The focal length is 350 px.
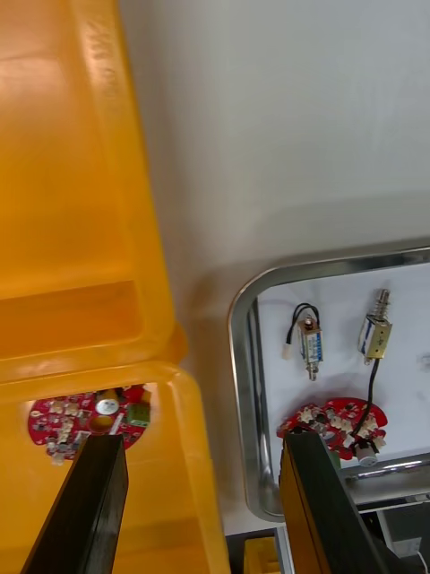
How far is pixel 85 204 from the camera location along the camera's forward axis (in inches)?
8.53

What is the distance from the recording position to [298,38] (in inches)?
7.58

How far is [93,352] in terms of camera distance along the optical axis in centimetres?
18.5

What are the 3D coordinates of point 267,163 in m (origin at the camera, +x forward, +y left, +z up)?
(0.218, -0.038, 0.071)

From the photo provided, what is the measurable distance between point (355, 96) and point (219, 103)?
0.081 m

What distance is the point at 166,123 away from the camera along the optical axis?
0.204 m

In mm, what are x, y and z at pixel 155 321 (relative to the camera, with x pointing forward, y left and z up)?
(181, 26, -22)

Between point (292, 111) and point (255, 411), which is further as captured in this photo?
point (255, 411)

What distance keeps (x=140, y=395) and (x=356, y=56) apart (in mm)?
270

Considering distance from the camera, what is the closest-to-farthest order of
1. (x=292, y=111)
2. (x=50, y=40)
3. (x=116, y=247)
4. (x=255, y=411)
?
(x=50, y=40), (x=292, y=111), (x=116, y=247), (x=255, y=411)

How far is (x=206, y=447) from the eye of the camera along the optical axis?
0.717ft

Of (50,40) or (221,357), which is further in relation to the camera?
(221,357)

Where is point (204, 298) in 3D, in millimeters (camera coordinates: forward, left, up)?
(252, 1, -14)

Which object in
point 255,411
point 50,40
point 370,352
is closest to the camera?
point 50,40

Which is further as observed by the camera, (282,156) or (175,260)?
(175,260)

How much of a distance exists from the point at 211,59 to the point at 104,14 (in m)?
0.081

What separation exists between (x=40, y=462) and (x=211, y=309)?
0.664ft

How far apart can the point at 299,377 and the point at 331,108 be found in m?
0.198

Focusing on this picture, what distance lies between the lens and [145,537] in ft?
1.164

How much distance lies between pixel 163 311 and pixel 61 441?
0.172 meters

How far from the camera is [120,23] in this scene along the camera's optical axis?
0.434 feet

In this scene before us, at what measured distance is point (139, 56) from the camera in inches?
7.47

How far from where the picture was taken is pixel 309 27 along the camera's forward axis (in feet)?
0.627
